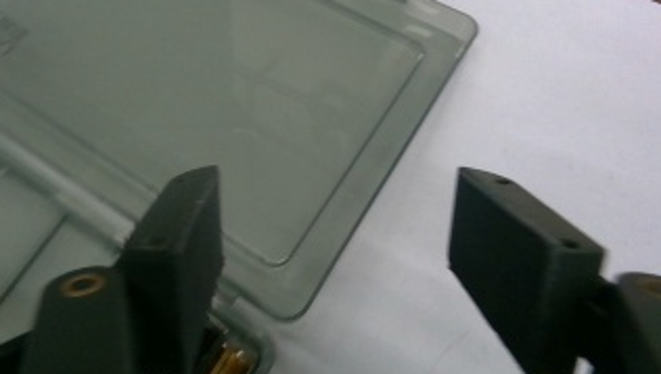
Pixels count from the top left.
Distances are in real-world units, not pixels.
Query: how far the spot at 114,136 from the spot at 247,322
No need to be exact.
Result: Around 92 mm
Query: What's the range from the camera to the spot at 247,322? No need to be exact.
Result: Around 159 mm
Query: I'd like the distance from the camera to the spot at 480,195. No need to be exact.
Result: Around 91 mm
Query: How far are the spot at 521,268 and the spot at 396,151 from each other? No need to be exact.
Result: Around 102 mm
